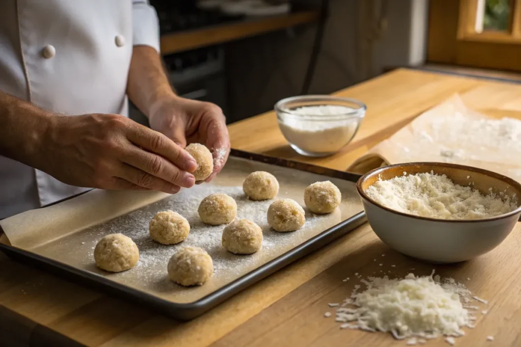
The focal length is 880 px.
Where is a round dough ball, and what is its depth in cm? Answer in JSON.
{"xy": [116, 253], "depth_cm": 86.7}
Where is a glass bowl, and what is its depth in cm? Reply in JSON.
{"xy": [319, 122], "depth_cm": 113.7}
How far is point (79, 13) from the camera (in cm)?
109.8
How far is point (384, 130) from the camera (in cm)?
125.0
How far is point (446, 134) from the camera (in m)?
1.180
